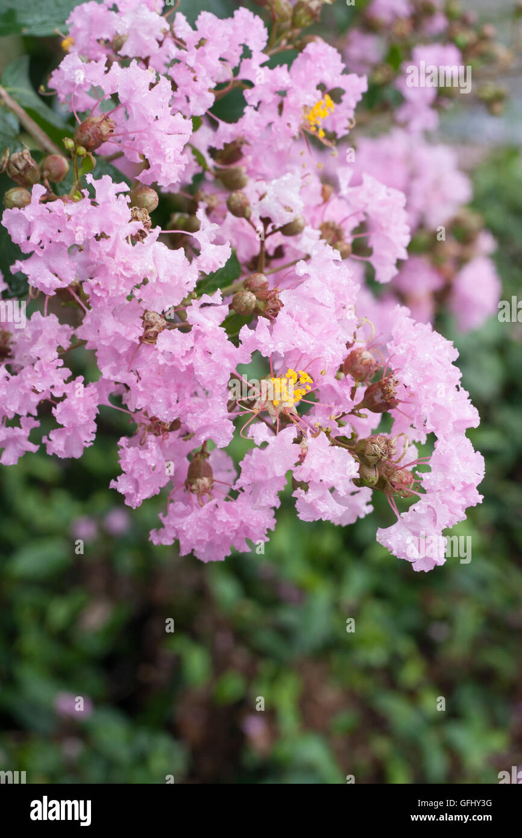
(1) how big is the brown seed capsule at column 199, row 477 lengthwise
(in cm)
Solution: 1.5
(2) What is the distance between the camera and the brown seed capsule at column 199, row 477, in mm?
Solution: 316
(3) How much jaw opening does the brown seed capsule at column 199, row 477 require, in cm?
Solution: 0.8
